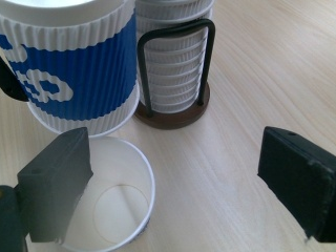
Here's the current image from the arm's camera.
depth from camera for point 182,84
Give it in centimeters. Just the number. 23.8
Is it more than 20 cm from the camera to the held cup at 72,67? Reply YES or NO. NO.
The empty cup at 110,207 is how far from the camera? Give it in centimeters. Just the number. 23.3
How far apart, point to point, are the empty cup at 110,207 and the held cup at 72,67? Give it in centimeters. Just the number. 17.7
